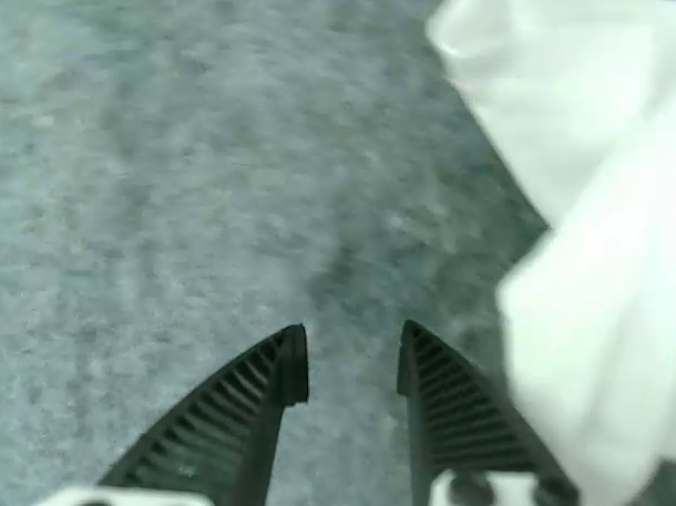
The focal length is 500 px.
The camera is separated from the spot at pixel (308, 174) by 15.2 centimeters.
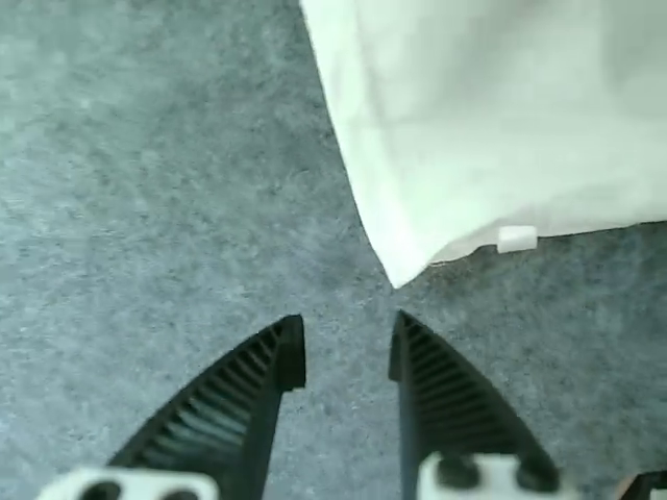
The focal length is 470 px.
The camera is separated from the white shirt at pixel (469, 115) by 17.9 centimeters.
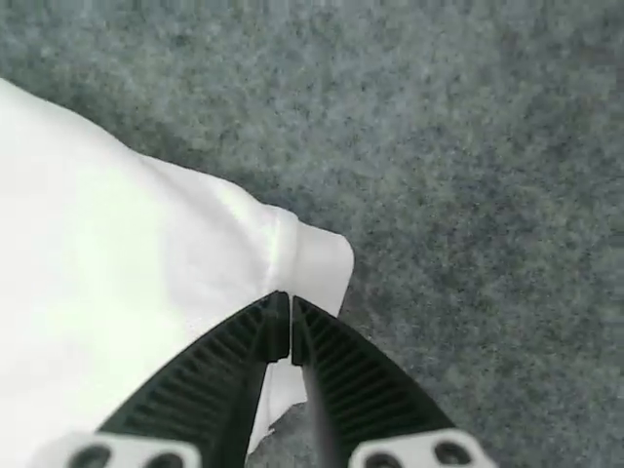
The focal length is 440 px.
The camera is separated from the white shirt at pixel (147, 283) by 13.3 centimeters.
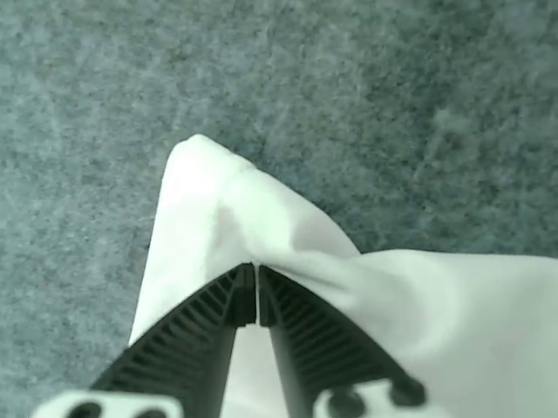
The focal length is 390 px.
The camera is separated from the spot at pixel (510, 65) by 11.7 centimeters.
